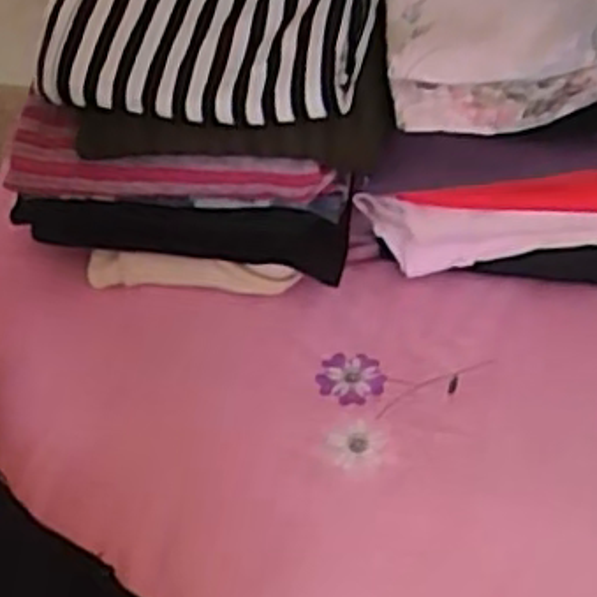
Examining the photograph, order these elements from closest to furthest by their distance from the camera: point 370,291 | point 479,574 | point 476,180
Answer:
1. point 479,574
2. point 476,180
3. point 370,291

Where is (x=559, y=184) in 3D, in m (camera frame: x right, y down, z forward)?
(0.170, -0.075, 0.651)

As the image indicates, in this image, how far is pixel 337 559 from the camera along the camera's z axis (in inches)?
23.89

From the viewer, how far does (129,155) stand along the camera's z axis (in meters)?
0.655

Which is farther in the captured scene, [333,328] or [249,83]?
[333,328]

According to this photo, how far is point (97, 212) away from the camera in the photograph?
70.3cm

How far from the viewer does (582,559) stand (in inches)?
23.44

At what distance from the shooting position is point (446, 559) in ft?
1.974

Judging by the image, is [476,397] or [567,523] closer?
[567,523]

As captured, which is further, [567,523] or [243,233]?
[243,233]

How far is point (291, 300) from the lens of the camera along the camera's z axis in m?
0.715

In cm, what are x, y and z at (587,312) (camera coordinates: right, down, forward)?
(20.9, 1.0, 72.2)

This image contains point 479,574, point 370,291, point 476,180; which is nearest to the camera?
point 479,574

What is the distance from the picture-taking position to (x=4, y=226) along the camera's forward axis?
0.733m

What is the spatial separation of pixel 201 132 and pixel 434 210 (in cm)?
16.8

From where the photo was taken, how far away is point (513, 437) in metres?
0.651

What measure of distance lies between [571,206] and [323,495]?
252mm

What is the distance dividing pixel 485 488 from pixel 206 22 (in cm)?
35.4

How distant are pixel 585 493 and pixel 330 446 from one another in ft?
0.536

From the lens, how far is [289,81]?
62.5cm

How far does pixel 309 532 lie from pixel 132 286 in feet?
0.733

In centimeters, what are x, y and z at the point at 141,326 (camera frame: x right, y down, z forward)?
(-10.8, 1.9, 70.3)

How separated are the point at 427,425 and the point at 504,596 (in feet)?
0.403
